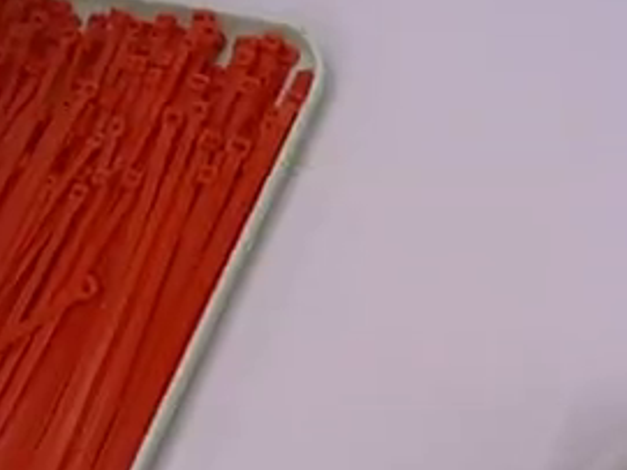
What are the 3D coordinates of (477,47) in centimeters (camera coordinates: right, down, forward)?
(7.2, -8.1, 41.1)

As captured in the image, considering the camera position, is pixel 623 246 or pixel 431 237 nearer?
pixel 623 246

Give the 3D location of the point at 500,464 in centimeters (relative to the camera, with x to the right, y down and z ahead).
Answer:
(6.8, 8.4, 32.5)

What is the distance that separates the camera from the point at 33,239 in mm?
417

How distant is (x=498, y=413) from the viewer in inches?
13.15

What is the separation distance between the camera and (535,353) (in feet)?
1.117

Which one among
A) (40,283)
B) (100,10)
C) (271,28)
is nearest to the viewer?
(40,283)

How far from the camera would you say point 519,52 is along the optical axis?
40.4 cm

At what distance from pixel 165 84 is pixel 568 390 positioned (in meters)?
0.228

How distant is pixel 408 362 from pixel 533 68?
0.461 feet

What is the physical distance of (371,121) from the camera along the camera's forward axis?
0.408m

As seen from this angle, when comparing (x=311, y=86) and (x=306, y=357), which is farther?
(x=311, y=86)

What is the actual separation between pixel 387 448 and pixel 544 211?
11.3cm

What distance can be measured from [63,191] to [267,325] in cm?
12.0

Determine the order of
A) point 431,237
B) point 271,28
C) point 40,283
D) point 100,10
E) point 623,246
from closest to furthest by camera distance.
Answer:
point 623,246 < point 431,237 < point 40,283 < point 271,28 < point 100,10

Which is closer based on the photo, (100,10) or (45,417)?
(45,417)

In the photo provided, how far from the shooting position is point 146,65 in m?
0.442

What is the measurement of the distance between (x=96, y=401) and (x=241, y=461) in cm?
6.8

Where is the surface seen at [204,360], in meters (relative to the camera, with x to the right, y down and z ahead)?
(-0.045, 0.052, 0.376)

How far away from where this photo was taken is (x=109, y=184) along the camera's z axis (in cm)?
41.6

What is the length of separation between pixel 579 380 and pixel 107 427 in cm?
18.7

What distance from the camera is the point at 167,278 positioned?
389mm

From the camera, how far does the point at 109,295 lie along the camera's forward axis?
39.3cm
